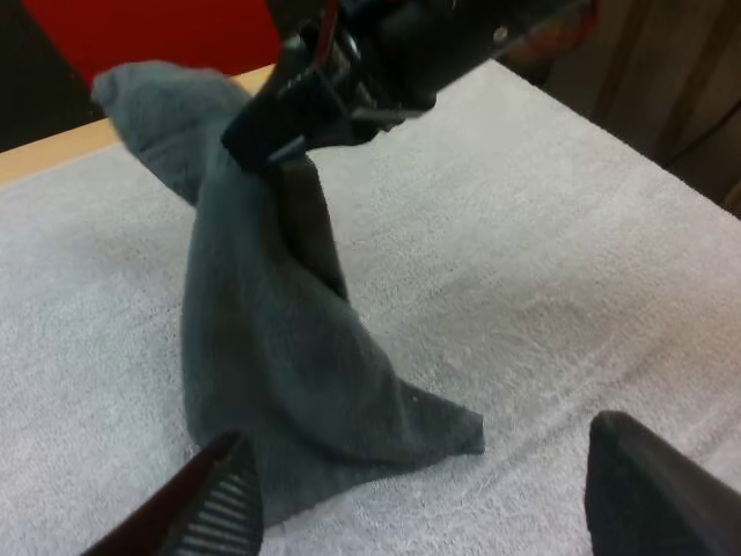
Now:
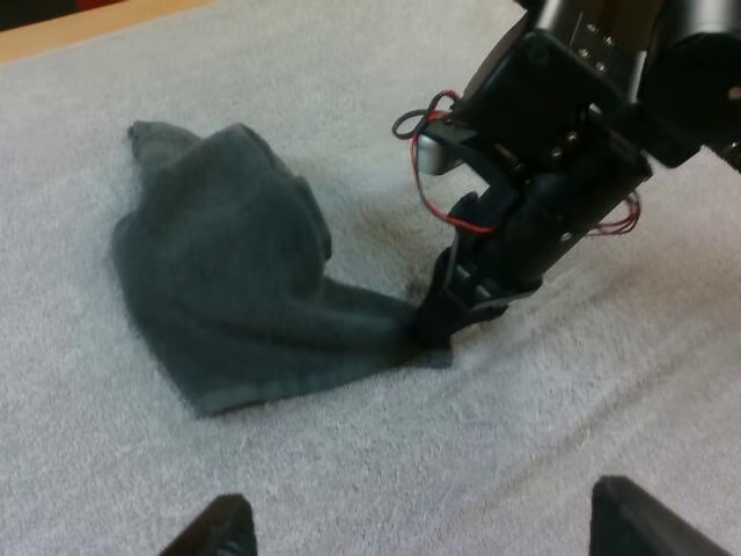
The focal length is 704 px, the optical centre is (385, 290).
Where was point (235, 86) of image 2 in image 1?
hidden
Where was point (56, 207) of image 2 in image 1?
[89, 314]
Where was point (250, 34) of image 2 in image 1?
hidden
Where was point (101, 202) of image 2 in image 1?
[133, 305]
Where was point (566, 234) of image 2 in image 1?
moved
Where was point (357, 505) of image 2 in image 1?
out of view
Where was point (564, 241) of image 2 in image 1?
moved
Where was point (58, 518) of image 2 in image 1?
out of view
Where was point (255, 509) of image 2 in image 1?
out of view
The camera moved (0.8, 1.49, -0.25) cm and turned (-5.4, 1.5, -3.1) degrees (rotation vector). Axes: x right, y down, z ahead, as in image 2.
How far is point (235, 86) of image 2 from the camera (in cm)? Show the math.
Match in image 1: hidden, so can't triangulate
Estimated depth ≈ 54.2 cm
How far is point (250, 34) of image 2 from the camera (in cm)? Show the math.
Match in image 1: hidden, so can't triangulate
Estimated depth ≈ 57.4 cm
